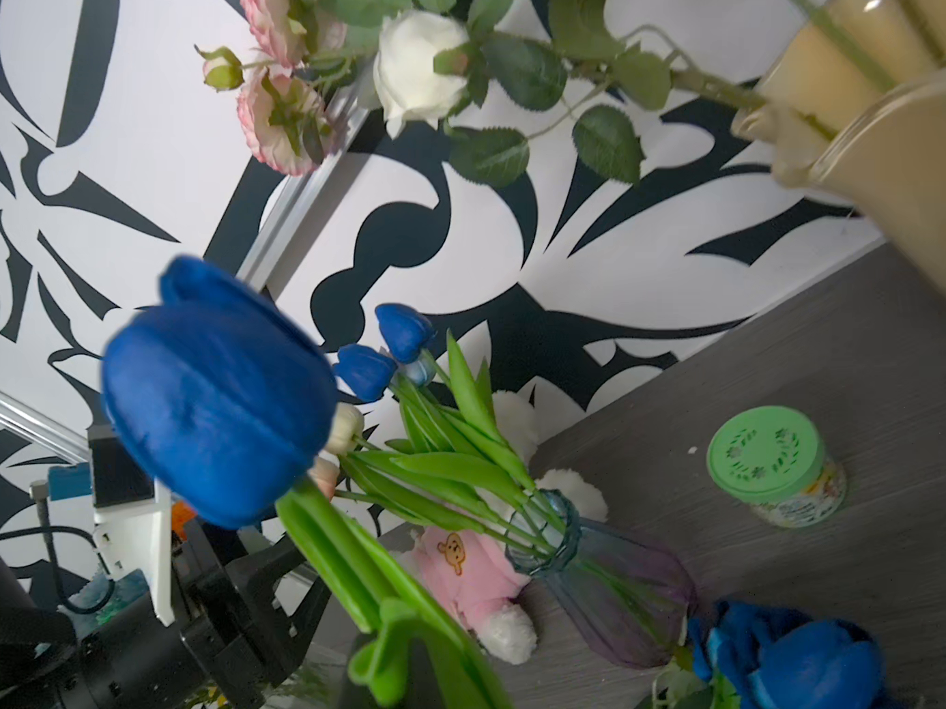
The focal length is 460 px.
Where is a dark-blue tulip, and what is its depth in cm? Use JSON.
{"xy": [404, 327], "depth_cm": 31.3}
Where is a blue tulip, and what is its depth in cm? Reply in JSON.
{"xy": [367, 369], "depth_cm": 30.9}
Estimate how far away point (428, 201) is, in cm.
46.0
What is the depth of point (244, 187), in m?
0.47
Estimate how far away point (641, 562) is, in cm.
31.7
